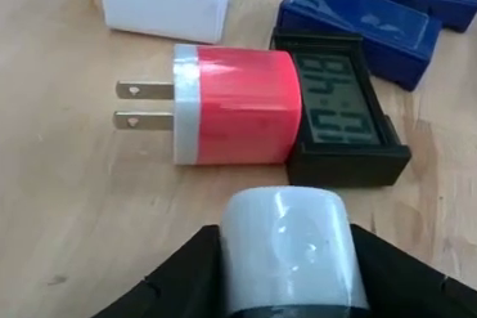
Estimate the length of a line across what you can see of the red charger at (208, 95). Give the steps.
Physical size ≈ 3.3 cm
Endpoints: (208, 46), (208, 164)
Size in the image = 164 - 46 = 118 px
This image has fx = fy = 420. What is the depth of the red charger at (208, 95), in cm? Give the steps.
Distance from the camera = focal length × physical size / size in the image = 420 × 3.3 / 118 = 11.7 cm
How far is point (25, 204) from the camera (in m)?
0.116
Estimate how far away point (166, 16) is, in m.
0.155
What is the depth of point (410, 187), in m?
0.137
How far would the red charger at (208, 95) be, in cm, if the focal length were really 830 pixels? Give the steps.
Distance from the camera = focal length × physical size / size in the image = 830 × 3.3 / 118 = 23.2 cm
